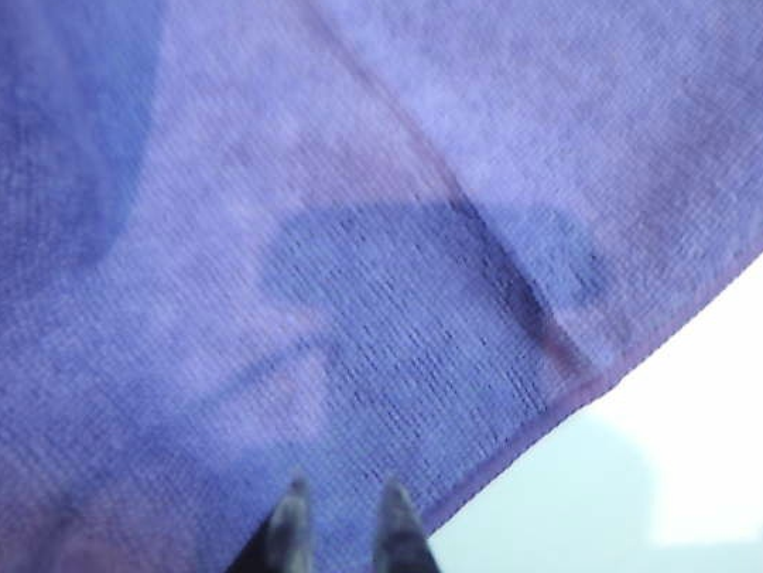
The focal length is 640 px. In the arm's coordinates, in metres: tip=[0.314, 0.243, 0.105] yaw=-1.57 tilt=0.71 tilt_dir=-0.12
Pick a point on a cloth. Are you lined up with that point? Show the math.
Cloth: at (338, 184)
Spot straight below the gripper: (348, 417)
Error right in the image ≈ -0.005 m
Error up in the image ≈ 0.060 m
Image right, in the arm's axes = (cos(yaw), sin(yaw)) = (cos(-1.57), sin(-1.57)) = (0.001, -1.000)
Image up, in the arm's axes = (-sin(yaw), cos(yaw)) = (1.000, 0.001)
Move = error right × image right + error up × image up = -0.005 × (0.001, -1.000) + 0.060 × (1.000, 0.001) = (0.060, 0.005) m
Target = tip + move = (0.314, 0.243) + (0.060, 0.005) = (0.374, 0.248) m
Distance to move = √(0.060² + 0.005²) = 0.060 m
Lined up (within 0.02 m)? 0.060 ≥ 0.02, so no
